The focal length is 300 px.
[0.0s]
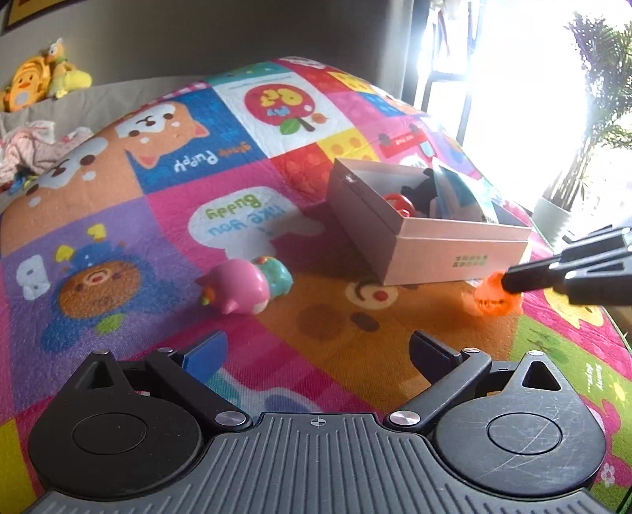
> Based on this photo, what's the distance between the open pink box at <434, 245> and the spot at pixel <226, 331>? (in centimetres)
around 19.2cm
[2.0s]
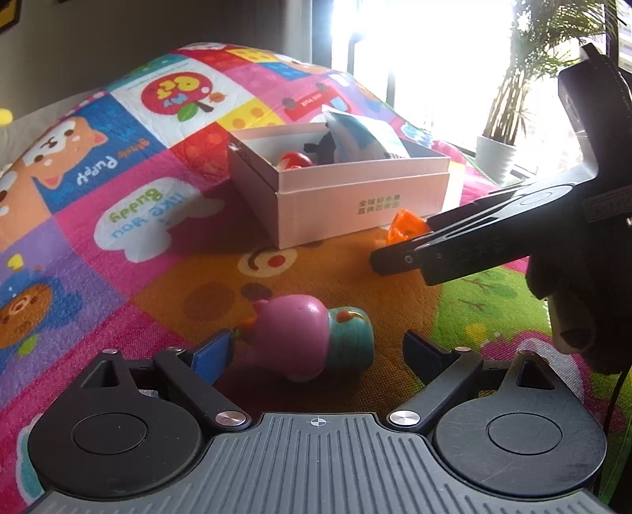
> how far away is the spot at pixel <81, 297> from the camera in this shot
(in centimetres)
around 19.1cm
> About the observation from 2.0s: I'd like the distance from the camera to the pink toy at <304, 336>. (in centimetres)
around 12.7cm
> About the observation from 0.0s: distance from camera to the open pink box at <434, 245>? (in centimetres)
around 25.7cm
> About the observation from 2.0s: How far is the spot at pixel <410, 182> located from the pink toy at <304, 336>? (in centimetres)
around 21.0cm
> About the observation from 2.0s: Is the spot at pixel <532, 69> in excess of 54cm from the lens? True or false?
true
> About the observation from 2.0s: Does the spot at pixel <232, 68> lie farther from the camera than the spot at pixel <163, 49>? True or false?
false
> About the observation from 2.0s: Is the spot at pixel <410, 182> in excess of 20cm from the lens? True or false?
true
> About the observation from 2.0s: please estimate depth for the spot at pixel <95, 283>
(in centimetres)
around 20.7cm
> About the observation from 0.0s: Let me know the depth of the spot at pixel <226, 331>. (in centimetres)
around 20.1cm
